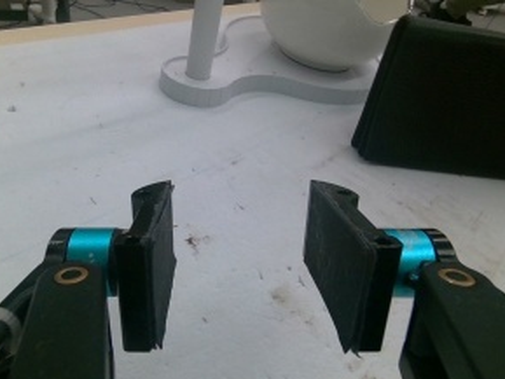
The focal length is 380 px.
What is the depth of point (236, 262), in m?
0.191
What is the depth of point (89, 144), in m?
0.237
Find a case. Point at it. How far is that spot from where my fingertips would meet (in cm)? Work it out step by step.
Where the fingertips would meet: pixel (240, 234), depth ≈ 11.4 cm
Case: pixel (476, 105), depth ≈ 26.1 cm
Forward = object depth - fingertip depth = 26.1 - 11.4 = 14.7 cm
Right of the fingertips ≈ 17.6 cm
Down from the fingertips ≈ -8.0 cm
Total distance = sqrt(forward^2 + right^2 + down^2) = sqrt(14.7^2 + 17.6^2 + (-8.0)^2) = 24.3 cm
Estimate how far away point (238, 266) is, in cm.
18.9
